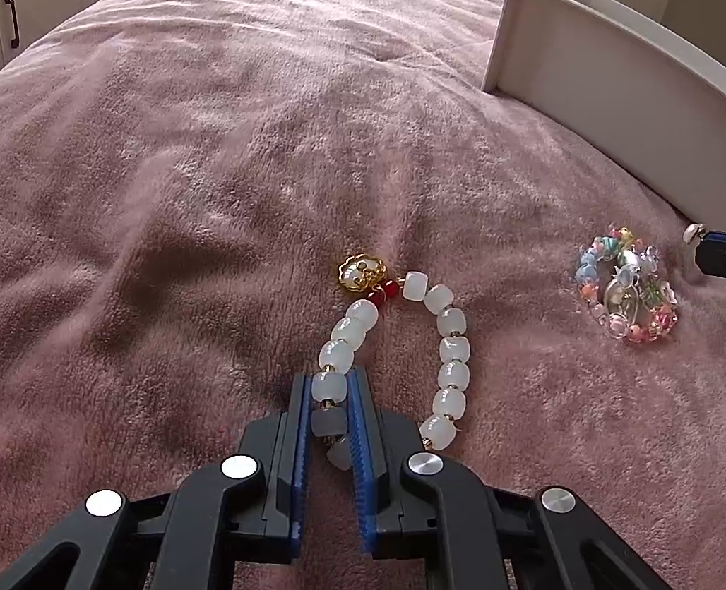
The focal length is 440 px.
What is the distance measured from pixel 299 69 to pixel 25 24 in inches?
34.67

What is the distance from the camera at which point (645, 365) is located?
0.162m

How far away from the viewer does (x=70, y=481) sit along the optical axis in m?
0.090

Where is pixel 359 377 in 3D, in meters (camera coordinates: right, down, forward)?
(-0.001, 0.022, 0.114)

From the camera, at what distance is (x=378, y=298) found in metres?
0.153

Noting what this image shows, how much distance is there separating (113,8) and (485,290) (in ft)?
1.261

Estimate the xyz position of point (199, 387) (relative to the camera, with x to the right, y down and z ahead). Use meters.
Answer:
(-0.047, 0.028, 0.119)

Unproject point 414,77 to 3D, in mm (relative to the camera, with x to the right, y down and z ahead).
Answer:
(38, -145, 266)

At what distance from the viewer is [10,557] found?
7.0cm

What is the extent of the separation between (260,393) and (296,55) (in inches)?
8.84

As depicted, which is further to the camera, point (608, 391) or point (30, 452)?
point (608, 391)

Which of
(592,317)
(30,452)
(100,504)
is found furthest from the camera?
(592,317)

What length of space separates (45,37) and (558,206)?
415mm

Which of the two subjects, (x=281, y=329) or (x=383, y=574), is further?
(x=281, y=329)

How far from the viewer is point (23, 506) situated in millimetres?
80

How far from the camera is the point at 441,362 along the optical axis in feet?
0.467

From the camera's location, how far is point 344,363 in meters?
0.129

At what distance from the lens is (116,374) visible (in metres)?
0.113

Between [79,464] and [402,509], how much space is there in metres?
0.087

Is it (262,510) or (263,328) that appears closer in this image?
(262,510)

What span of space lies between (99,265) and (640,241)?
26.9 centimetres

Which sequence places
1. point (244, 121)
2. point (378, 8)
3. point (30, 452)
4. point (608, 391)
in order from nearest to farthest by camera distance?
point (30, 452), point (608, 391), point (244, 121), point (378, 8)

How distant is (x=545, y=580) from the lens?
5.7 centimetres
